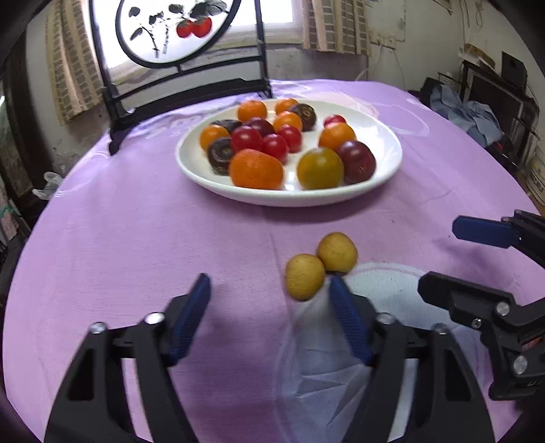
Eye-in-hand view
[request] Tell me the width of the yellow fruit at (305, 273) in the real world. I need it in cm. Just the number.
[reply] 2.4
[request] Distance of the purple cloth from the lens in cm? Just the number.
[reply] 17.1
